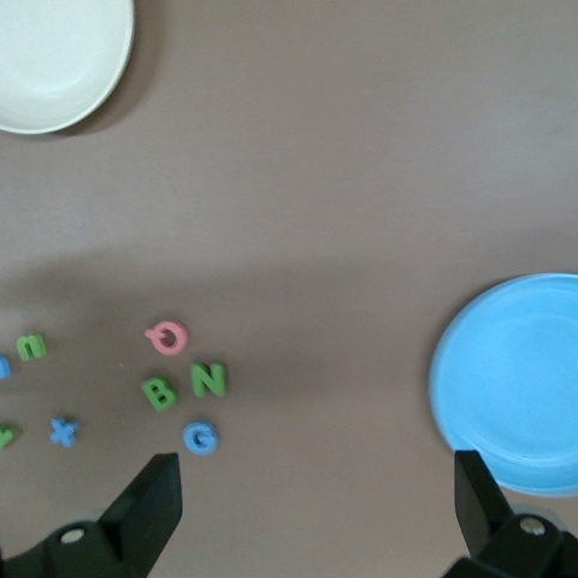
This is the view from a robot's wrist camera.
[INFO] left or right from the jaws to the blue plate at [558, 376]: right
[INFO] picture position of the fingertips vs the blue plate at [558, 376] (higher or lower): lower
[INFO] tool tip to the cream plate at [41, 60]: 17.4 inches
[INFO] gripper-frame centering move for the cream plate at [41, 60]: left by 10.1 inches and up by 9.2 inches
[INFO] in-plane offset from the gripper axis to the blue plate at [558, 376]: right by 7.8 inches and down by 1.7 inches
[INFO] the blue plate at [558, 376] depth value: 16.2 inches
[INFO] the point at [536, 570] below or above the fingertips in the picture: below
